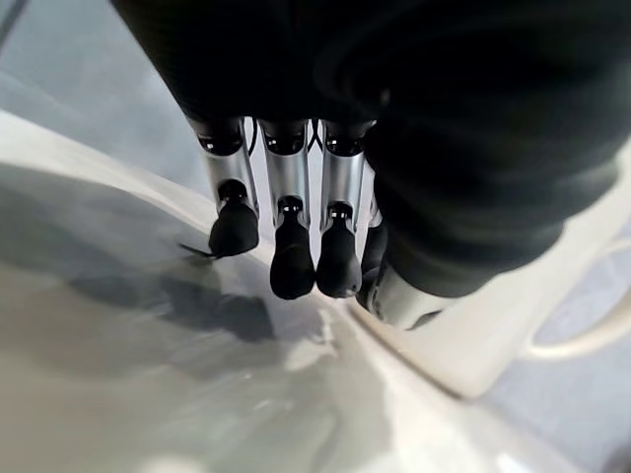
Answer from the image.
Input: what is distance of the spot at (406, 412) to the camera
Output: 12.8 centimetres
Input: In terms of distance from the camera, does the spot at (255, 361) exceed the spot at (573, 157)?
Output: yes
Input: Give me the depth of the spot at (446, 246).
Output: 7.3 centimetres
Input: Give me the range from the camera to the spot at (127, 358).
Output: 7.1 centimetres
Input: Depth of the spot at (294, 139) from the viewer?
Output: 12.6 centimetres
